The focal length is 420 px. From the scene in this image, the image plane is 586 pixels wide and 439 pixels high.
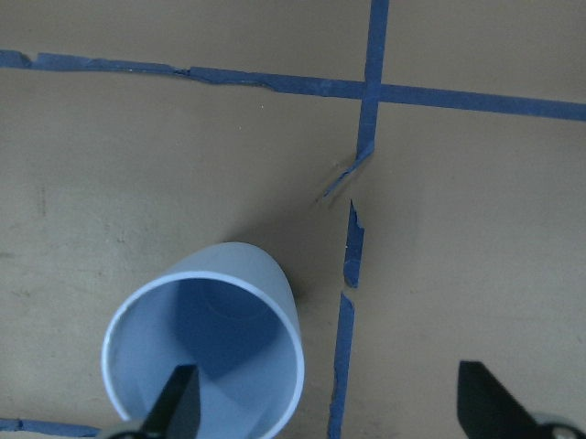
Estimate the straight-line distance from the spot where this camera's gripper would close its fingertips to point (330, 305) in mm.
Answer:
107

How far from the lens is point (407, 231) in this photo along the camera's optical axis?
0.258m

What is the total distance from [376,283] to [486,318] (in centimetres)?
7.4

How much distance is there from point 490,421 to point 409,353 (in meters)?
0.153

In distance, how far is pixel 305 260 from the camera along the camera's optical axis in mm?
262

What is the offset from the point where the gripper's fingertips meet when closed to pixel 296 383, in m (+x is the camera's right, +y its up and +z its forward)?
(-0.012, -0.005, 0.006)

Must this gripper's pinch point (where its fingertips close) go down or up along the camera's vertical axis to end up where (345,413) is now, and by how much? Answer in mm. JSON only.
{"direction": "down", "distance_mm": 70}

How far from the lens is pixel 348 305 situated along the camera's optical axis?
26.6 cm

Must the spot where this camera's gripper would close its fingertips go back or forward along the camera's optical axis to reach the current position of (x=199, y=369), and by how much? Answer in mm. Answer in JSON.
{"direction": "forward", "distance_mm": 59}

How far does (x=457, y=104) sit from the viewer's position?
244mm

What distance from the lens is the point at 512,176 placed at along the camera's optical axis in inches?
9.87

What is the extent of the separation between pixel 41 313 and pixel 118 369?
13.6cm

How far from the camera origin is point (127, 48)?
0.241 metres

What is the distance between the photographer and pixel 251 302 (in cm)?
26.5

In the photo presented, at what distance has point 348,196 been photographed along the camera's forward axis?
0.834 ft

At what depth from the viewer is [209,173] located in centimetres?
25.3

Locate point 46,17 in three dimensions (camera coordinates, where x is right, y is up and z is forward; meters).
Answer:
(-0.143, 0.113, 0.239)

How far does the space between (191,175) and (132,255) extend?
2.51 inches

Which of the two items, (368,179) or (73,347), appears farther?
(73,347)

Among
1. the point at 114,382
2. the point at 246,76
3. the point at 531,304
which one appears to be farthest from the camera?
the point at 531,304

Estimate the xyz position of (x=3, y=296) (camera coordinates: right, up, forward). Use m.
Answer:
(-0.189, -0.051, 0.269)

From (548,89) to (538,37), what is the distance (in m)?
0.030

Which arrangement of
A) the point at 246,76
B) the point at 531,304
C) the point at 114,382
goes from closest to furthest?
the point at 114,382, the point at 246,76, the point at 531,304

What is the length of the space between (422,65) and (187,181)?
0.501 ft

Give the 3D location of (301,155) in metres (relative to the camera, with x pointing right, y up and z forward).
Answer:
(0.002, 0.036, 0.250)

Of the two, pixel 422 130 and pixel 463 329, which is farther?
pixel 463 329

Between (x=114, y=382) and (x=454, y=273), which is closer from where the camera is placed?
(x=114, y=382)
